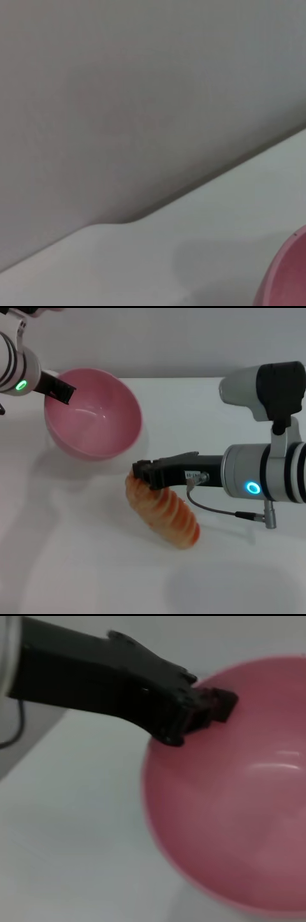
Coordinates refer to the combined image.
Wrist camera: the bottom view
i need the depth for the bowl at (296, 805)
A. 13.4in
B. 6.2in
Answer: A
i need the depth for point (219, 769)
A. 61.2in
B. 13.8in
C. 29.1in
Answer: B
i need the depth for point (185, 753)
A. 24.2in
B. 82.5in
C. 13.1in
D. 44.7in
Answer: C
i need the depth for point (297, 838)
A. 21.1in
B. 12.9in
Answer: B
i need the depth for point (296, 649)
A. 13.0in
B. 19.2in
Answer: B
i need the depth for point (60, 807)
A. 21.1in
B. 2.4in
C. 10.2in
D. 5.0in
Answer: A
